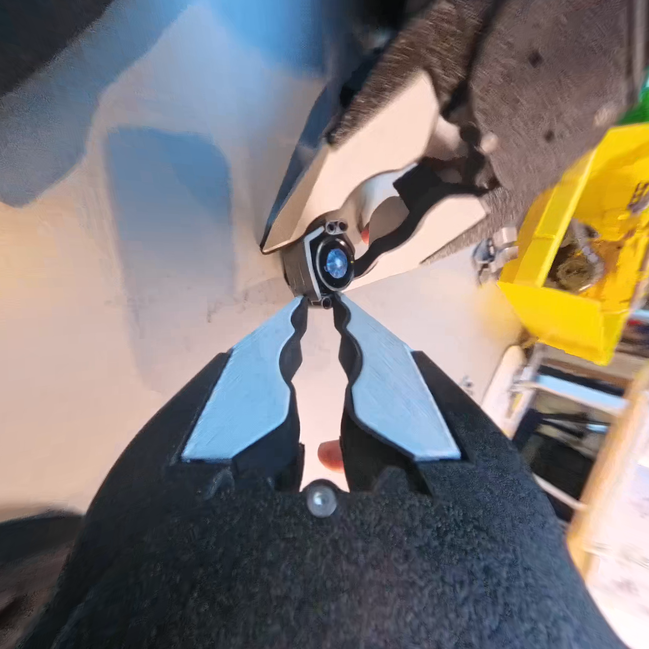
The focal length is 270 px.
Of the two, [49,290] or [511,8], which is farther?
[49,290]

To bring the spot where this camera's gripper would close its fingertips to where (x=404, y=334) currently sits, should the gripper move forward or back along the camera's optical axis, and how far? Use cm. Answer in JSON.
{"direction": "forward", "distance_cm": 11.2}

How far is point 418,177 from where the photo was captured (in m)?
0.15

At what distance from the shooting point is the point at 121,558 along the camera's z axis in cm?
4.4

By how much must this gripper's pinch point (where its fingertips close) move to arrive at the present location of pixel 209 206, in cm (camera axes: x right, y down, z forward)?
(-5.7, -4.5, -1.6)

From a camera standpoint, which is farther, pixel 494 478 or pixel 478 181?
pixel 478 181

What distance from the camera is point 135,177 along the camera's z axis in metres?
0.12

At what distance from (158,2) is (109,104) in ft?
0.15

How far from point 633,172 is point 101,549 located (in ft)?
1.87

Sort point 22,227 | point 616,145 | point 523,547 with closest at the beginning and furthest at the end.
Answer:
point 523,547
point 22,227
point 616,145

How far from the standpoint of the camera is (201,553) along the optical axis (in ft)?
0.15

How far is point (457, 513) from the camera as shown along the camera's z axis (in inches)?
1.97

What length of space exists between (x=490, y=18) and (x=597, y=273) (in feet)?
1.25

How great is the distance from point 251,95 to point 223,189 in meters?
0.05

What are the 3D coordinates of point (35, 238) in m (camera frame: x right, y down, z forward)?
(-0.110, -0.033, 0.104)

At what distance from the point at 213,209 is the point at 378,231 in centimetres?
9.9

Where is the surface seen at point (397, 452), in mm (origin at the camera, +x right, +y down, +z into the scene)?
(17, 30, 64)

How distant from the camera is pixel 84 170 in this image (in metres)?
0.11

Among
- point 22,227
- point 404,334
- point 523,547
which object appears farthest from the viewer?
point 404,334

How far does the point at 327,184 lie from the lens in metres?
0.12

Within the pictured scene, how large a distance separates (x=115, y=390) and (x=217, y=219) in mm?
98

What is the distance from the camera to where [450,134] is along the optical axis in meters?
0.13

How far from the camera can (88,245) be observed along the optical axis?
0.370 feet

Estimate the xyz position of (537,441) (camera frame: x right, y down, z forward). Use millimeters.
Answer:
(1543, 847, 1975)

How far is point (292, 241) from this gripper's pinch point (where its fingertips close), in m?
0.04

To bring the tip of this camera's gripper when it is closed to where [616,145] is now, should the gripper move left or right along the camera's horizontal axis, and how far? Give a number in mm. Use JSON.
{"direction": "right", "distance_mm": 347}
